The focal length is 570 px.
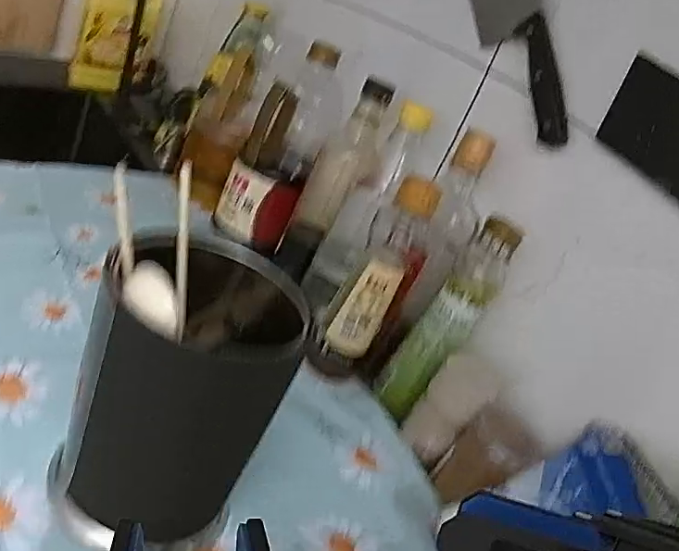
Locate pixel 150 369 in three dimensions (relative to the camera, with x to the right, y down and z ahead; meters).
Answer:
(-0.079, 0.039, 0.229)

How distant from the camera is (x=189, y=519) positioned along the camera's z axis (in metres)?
0.296

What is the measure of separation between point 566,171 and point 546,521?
35.9cm

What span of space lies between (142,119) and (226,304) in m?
0.719

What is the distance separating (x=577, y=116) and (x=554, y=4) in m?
0.113

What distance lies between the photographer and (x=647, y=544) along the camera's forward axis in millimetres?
175

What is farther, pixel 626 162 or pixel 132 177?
pixel 132 177

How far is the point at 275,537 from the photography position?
1.157 feet

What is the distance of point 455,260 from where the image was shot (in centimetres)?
48.9

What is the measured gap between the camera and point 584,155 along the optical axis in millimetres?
454

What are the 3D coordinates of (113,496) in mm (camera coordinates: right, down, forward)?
(-118, 116, 269)

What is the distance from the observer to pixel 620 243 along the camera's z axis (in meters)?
0.427

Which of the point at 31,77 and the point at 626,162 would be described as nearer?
the point at 626,162

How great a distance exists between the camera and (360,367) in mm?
548

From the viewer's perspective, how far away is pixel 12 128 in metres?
0.951

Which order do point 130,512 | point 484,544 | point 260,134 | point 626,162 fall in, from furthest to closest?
point 260,134 → point 626,162 → point 130,512 → point 484,544

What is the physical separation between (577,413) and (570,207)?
0.168 m

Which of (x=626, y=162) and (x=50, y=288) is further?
(x=50, y=288)

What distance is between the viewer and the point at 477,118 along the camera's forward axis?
0.541m

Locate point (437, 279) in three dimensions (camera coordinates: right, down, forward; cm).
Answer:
(8.8, 0.1, 51.0)

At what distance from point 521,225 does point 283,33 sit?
1.570 ft

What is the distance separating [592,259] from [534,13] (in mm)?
223

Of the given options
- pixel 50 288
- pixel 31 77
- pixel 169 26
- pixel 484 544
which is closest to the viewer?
pixel 484 544
